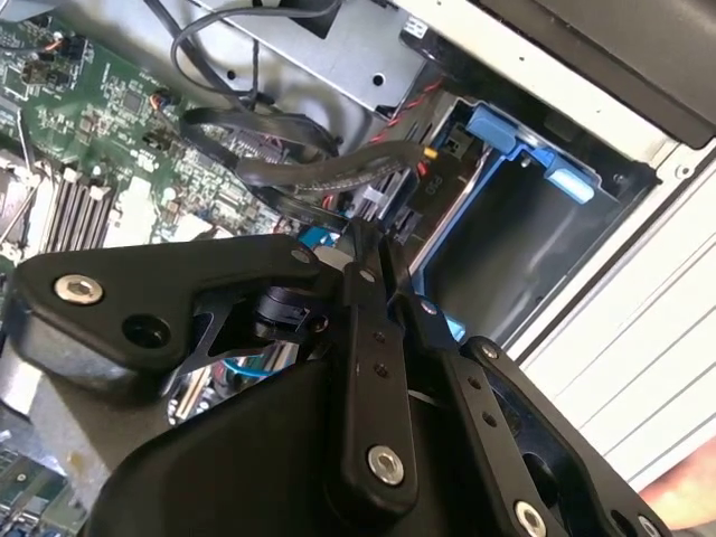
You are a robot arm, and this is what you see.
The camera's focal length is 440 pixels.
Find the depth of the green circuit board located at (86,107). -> 0.299 metres
